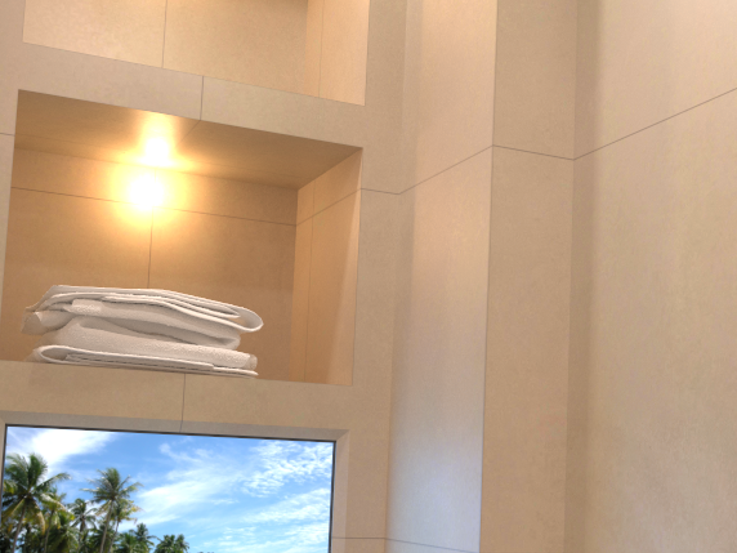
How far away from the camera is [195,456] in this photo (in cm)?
197

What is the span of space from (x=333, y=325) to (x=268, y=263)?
307 millimetres

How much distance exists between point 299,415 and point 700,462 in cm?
78

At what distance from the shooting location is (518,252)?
1.81 meters

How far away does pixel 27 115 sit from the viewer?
6.79 feet

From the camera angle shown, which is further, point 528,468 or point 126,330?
point 126,330

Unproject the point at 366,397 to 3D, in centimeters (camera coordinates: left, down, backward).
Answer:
(0, 22, -208)

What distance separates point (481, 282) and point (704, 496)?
0.51 meters

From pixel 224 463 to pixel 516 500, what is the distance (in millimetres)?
533

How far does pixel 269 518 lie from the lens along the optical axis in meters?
2.00

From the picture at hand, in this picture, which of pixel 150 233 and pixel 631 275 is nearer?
pixel 631 275

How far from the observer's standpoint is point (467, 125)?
1.92 meters

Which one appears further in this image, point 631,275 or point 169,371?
point 169,371

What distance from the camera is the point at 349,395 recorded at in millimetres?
2069

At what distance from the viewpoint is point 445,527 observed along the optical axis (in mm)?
1829

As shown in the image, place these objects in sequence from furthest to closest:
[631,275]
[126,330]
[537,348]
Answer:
[126,330] → [537,348] → [631,275]

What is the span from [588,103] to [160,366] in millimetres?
838

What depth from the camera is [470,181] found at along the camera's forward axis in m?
1.88

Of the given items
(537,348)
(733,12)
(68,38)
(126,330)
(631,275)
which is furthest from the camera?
(68,38)

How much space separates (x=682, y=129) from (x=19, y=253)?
4.26 ft

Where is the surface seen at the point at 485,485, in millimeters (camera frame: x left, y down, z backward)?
(-179, 320, -1732)

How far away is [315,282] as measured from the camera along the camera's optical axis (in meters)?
2.33

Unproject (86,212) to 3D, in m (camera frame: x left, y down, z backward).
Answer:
(0.56, -0.13, -2.32)
